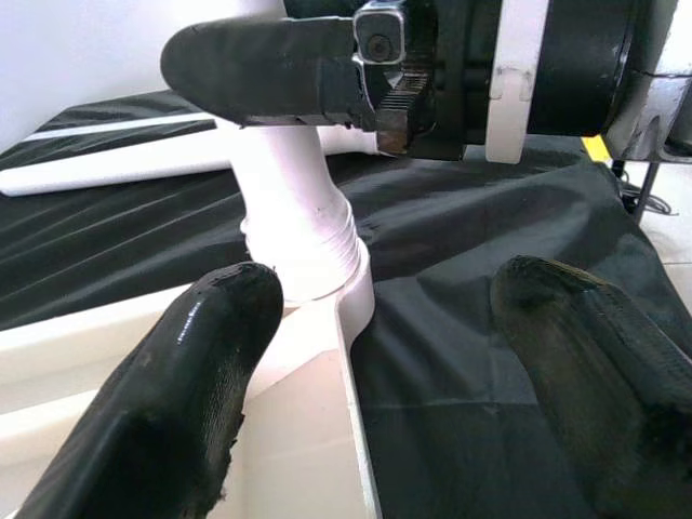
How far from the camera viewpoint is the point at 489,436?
0.206 metres

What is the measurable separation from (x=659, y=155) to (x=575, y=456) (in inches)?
3.00

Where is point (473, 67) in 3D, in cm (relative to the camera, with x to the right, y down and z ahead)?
(2.9, -4.5, 10.0)

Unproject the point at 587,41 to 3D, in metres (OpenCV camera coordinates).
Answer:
(0.052, -0.048, 0.093)

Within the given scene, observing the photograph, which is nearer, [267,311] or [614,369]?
[614,369]

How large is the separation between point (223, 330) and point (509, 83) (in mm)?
83

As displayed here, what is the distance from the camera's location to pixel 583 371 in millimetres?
68

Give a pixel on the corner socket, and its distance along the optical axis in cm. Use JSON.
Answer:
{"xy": [358, 298], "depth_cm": 24.6}

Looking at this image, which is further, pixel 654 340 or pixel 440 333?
pixel 440 333

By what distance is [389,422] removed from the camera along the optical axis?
0.222 meters

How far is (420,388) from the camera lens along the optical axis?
23.3cm

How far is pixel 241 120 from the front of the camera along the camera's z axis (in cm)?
14.4

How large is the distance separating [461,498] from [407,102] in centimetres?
16.8

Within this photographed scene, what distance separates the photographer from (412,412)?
0.733ft

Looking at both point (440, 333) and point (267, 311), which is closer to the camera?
point (267, 311)

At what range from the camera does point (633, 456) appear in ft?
0.198

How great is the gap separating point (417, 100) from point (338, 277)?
0.138m

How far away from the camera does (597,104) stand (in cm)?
10.0
